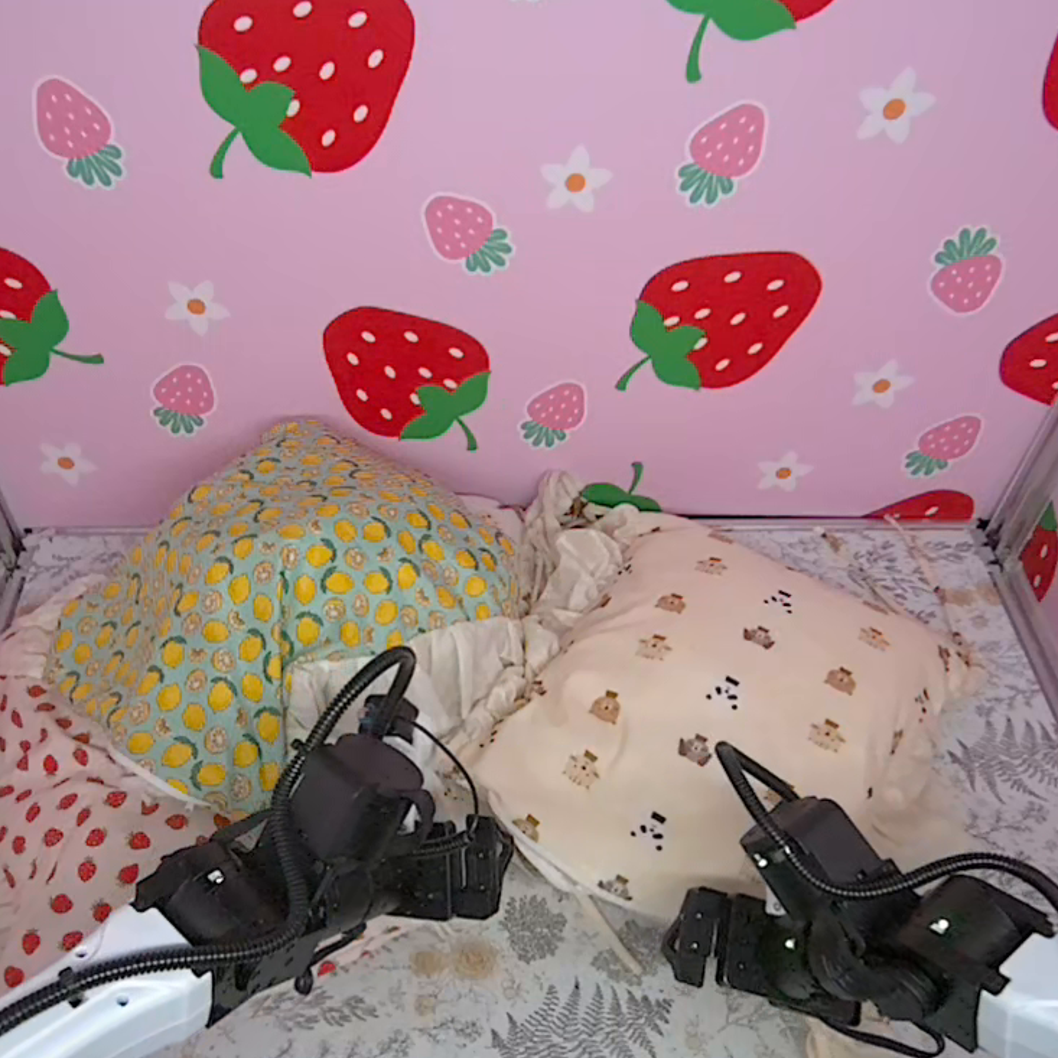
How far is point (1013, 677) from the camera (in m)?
1.116
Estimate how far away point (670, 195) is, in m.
0.971
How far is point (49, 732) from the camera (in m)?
0.973
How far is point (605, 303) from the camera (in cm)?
106.5
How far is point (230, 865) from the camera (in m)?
0.579
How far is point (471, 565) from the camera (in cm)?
96.7
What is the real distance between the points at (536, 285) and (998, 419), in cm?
53.9
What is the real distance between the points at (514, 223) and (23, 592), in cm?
67.2
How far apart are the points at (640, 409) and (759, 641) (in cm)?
32.3
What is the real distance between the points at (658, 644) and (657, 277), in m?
0.372
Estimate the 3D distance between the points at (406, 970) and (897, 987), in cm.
45.3
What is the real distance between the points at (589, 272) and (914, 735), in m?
0.542
